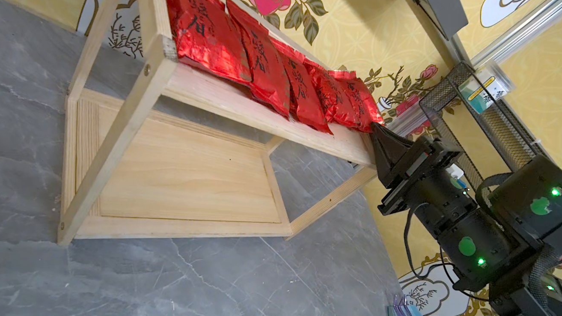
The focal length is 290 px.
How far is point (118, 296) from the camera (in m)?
0.28
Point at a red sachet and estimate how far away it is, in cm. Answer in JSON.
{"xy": [269, 85], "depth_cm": 22.9}
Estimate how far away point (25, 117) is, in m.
0.30
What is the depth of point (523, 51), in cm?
71.1
